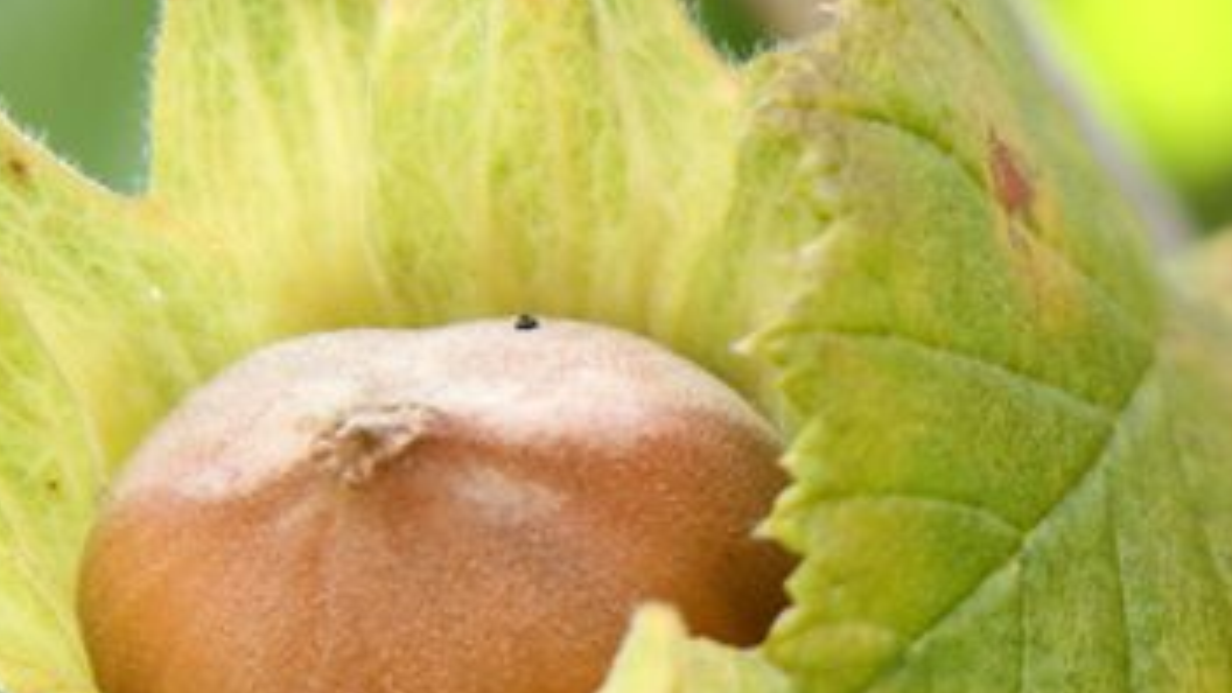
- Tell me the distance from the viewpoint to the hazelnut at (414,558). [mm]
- The depth is 158mm.
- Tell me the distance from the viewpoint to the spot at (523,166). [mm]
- The depth is 170mm.
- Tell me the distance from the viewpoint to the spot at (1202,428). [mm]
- The depth is 168mm.
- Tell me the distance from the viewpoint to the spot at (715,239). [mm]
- The depth is 168mm.
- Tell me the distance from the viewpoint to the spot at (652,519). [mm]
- The depth is 161mm.
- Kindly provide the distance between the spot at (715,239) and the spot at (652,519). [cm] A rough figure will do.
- Straight line: 1cm.
